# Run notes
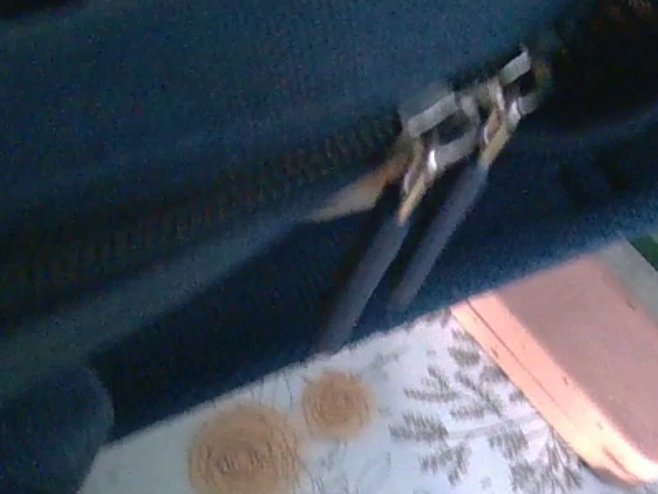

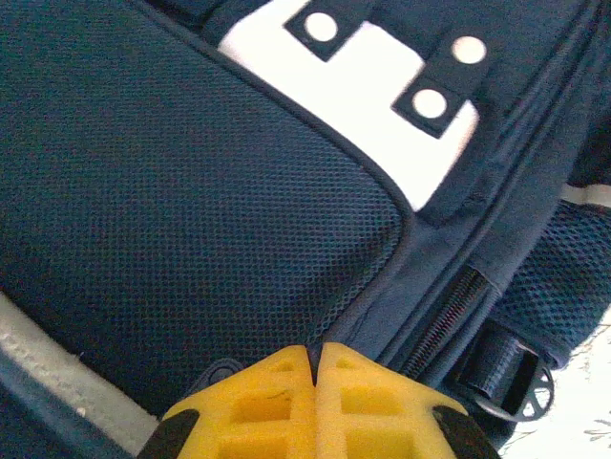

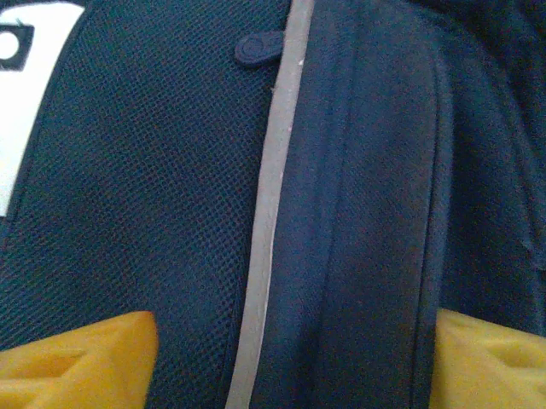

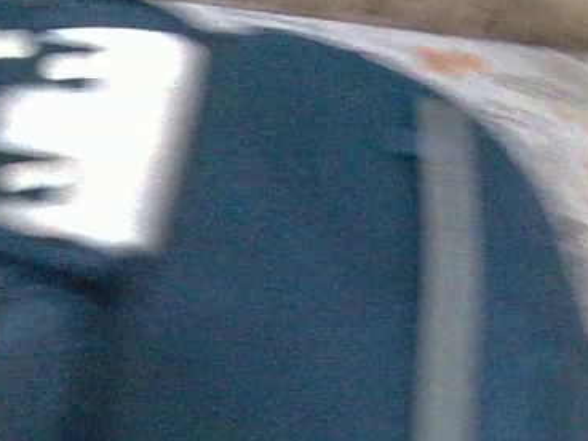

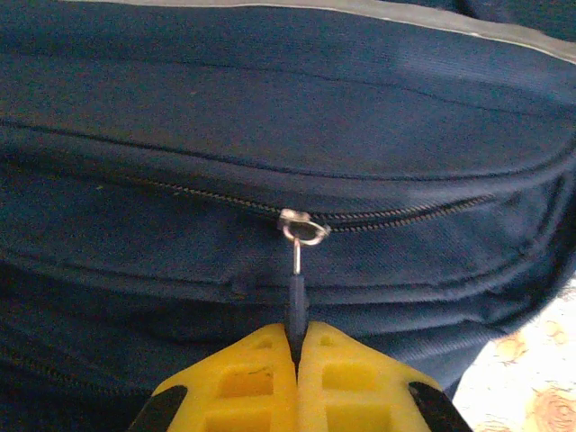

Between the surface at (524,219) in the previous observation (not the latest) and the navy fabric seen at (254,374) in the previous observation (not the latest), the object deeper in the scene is the surface at (524,219) in the previous observation (not the latest).
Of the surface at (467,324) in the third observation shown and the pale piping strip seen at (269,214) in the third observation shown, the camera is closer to the surface at (467,324) in the third observation shown.
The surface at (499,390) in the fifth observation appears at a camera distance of 173 mm.
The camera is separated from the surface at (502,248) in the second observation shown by 144 mm.
